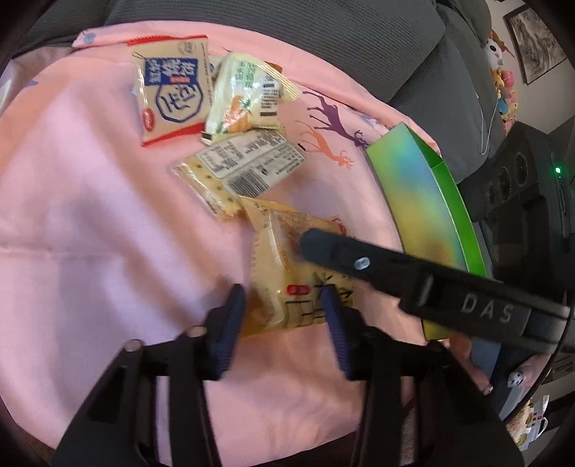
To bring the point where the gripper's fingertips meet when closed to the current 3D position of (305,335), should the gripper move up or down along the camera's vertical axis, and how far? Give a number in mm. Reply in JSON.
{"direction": "down", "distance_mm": 33}

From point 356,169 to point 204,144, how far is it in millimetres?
181

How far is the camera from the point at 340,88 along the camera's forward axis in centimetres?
32.0

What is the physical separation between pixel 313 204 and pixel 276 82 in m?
0.110

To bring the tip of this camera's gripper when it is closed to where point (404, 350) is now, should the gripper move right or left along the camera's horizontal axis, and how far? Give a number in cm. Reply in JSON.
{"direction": "right", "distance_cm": 4.2}

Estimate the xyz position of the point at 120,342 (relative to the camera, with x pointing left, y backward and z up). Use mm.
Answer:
(89, -82, -57)

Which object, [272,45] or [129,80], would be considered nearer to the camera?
[129,80]

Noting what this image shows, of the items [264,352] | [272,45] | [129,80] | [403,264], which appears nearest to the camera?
[403,264]

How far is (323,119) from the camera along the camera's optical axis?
27.6cm

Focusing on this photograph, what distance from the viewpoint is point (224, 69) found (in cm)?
14.5

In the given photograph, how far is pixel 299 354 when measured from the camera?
5.14 inches

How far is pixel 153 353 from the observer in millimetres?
64

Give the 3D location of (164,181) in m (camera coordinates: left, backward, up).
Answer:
(0.084, -0.132, 0.037)

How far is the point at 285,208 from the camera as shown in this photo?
14.0cm

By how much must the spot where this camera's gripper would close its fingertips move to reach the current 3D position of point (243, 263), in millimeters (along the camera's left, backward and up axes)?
(29, -9, 16)

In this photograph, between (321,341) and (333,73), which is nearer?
(321,341)

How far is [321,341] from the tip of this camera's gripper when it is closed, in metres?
0.049

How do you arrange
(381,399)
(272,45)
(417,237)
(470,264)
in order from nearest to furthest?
(381,399)
(417,237)
(272,45)
(470,264)

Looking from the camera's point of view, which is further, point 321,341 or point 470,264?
point 470,264

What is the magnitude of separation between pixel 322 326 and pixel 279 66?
0.821ft

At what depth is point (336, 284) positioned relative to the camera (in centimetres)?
13.7

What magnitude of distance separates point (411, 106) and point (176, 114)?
574 millimetres

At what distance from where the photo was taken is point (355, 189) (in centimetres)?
23.7

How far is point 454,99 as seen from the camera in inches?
15.85

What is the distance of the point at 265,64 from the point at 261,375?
230 millimetres

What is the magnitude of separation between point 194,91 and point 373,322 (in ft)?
0.812

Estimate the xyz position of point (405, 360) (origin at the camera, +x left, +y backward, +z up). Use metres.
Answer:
(-0.041, -0.059, -0.043)
